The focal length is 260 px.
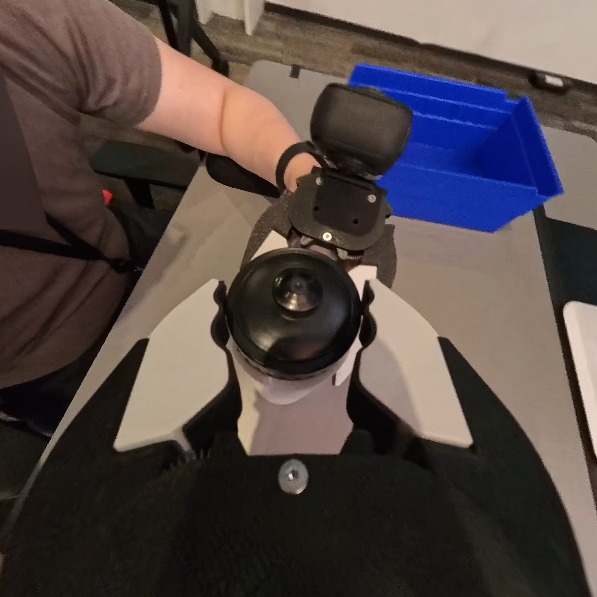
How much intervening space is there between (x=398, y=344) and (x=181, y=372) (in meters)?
0.07

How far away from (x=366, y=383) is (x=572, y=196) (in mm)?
676

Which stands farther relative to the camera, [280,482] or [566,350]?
[566,350]

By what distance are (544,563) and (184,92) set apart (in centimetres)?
44.9

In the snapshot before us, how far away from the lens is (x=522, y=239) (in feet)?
1.42

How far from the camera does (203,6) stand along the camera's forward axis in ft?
6.17

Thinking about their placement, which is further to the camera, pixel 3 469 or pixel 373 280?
pixel 3 469

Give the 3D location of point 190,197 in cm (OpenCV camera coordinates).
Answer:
(-16.7, -15.6, 39.9)

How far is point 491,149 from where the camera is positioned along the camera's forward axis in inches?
18.42

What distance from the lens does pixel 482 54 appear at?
208.0 cm

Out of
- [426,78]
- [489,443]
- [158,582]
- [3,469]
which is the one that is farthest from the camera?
[426,78]

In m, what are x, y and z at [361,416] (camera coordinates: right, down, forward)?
(0.018, 0.033, 0.074)

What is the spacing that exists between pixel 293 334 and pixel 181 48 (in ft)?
5.26

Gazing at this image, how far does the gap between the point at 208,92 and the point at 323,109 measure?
0.32 meters

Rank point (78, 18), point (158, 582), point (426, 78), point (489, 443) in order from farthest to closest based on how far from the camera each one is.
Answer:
point (426, 78)
point (78, 18)
point (489, 443)
point (158, 582)

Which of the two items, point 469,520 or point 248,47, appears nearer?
point 469,520

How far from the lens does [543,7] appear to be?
1809 millimetres

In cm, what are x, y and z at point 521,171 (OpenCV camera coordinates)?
(34.2, -19.4, 39.9)

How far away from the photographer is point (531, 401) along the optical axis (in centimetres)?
32.8

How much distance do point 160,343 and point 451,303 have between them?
388mm

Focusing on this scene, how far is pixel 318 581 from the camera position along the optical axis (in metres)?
0.04

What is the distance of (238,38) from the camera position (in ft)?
6.25

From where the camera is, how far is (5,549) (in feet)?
0.74
